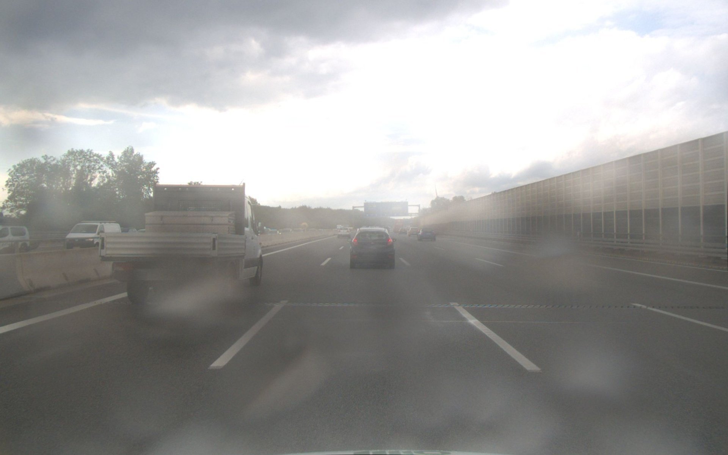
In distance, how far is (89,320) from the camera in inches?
387

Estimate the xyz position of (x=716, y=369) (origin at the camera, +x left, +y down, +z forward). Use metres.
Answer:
(-3.77, 1.51, 6.67)

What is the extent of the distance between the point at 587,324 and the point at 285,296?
21.4 feet

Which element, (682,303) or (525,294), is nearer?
(682,303)

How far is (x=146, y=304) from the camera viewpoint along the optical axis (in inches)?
407

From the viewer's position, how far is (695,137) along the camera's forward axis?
2932 centimetres

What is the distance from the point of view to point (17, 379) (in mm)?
6159

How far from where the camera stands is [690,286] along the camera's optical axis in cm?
1586

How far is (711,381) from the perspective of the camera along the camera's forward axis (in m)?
6.14

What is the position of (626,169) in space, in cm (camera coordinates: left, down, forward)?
(-1562, -316, 3733)

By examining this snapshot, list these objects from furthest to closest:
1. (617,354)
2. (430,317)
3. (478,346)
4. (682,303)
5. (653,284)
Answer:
1. (653,284)
2. (682,303)
3. (430,317)
4. (478,346)
5. (617,354)

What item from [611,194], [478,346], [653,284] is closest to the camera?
[478,346]

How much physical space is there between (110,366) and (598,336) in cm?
632

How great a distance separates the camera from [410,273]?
1963 cm

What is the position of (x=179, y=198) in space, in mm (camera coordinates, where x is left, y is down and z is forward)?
(3696, -460, 11872)

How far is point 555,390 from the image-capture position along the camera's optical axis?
5.83 metres

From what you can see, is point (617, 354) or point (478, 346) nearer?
point (617, 354)

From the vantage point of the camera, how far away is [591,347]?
782 centimetres

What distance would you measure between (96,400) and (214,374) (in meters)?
1.29

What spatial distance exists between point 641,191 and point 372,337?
31232 millimetres

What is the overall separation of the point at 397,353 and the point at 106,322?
502 centimetres

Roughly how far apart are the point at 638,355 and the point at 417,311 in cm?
443

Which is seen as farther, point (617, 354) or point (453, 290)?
point (453, 290)
